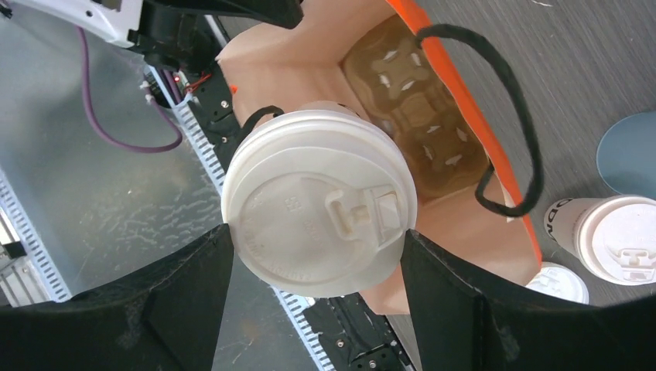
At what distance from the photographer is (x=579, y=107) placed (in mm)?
420

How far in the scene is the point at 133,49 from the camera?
0.376 meters

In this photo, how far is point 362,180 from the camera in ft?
0.422

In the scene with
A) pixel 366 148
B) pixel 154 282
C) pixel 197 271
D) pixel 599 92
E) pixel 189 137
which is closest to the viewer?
pixel 154 282

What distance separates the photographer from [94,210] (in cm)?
55.5

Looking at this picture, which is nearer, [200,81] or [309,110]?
[309,110]

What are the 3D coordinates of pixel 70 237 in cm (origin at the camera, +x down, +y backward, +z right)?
(8.2, -56.8, -43.4)

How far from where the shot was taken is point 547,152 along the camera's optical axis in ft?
1.415

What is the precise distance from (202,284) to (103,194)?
55.1cm

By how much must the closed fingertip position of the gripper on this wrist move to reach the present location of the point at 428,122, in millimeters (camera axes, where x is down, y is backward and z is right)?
(-105, -282, 139)

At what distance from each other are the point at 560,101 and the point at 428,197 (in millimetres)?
206

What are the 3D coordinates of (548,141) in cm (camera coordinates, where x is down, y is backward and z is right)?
(-6.2, -43.0, 29.2)

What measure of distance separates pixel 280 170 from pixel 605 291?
1.679 feet

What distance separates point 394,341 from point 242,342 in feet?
0.778

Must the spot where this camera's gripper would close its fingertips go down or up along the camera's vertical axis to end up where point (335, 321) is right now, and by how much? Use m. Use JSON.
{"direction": "down", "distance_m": 0.179}

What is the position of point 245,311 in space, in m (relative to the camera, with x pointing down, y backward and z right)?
(0.191, -0.524, -0.123)

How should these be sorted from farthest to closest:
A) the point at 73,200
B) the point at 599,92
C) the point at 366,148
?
the point at 73,200
the point at 599,92
the point at 366,148

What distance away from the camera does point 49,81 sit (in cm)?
55.0

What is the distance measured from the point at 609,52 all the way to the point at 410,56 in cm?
24.6

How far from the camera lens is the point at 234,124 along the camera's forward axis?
1.629 feet

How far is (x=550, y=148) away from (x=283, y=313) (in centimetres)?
43.9

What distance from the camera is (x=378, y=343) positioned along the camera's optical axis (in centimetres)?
49.5

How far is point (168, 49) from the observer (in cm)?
37.5

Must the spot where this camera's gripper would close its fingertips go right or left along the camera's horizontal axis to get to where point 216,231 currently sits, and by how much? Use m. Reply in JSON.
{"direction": "left", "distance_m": 0.038}

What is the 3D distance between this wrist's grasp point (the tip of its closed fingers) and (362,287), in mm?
34

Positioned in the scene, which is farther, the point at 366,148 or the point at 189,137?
the point at 189,137

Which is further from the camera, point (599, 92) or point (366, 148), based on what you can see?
point (599, 92)
